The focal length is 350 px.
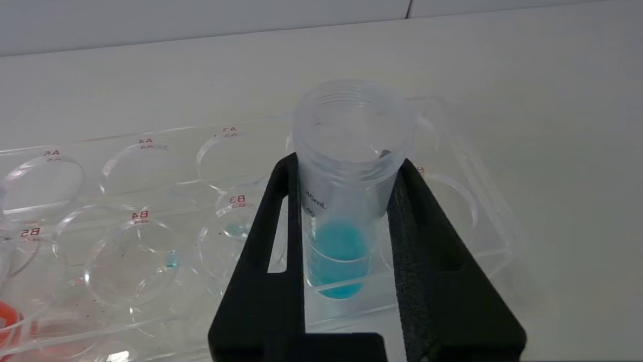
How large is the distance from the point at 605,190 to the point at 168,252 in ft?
0.934

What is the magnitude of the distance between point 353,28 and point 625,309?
28.6cm

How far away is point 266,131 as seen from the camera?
0.826 feet

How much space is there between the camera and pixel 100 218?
206mm

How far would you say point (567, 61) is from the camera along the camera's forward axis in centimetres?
31.7

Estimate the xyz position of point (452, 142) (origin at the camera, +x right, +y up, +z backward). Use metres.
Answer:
(0.095, 0.028, -0.255)

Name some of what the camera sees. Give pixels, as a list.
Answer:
- blue-pigment test tube (345, 200)

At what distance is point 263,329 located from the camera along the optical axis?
0.067m

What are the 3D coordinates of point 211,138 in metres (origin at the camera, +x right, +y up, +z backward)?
(-0.079, 0.030, -0.246)

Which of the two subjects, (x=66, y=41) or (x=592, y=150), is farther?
(x=66, y=41)

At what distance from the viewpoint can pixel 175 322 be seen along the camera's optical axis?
174mm

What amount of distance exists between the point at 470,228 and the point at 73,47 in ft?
1.127

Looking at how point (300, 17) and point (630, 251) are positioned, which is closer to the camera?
point (630, 251)

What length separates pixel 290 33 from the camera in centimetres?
31.9

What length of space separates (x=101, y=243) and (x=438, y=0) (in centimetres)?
34.2

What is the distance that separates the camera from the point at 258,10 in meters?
0.299

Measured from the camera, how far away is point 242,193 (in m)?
0.221

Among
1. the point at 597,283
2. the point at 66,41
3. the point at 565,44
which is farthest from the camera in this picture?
the point at 565,44
